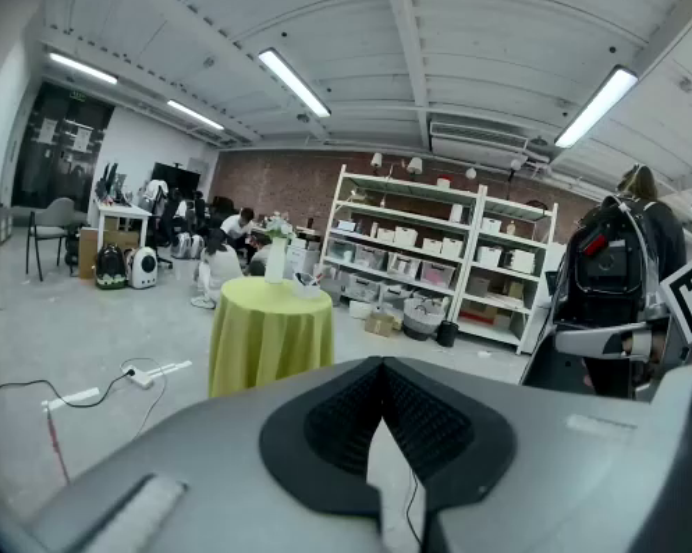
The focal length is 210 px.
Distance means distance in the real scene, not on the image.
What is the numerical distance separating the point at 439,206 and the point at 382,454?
9.799 feet

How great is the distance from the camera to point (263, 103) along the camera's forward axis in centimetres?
283.4

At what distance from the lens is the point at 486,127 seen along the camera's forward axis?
190.0cm

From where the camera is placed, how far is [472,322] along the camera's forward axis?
256.2cm

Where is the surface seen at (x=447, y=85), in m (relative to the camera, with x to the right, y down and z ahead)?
(1.012, -2.036, 1.551)

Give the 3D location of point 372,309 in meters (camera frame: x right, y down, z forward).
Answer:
(0.329, 0.427, 2.641)

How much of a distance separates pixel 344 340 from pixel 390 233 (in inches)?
57.34

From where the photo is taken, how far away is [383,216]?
9.975 feet

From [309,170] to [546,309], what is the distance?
442.5 cm

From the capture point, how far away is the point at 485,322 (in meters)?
2.58

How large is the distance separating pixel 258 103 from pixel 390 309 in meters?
3.96

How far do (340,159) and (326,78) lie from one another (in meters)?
1.55

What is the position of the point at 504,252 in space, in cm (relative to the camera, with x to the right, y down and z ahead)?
(205.8, -28.6, 226.1)

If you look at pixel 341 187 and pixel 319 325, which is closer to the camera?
pixel 319 325

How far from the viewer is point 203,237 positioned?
144.44 inches

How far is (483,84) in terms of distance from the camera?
1317mm

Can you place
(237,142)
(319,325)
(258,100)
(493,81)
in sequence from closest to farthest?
1. (319,325)
2. (493,81)
3. (258,100)
4. (237,142)

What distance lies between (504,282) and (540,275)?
0.59 meters

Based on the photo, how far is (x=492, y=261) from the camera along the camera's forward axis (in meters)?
2.14

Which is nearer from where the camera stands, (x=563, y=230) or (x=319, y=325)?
(x=319, y=325)

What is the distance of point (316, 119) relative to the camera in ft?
10.09

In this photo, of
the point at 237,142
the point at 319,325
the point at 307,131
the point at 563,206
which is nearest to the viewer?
the point at 319,325

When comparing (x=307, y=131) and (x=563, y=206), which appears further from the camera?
(x=307, y=131)
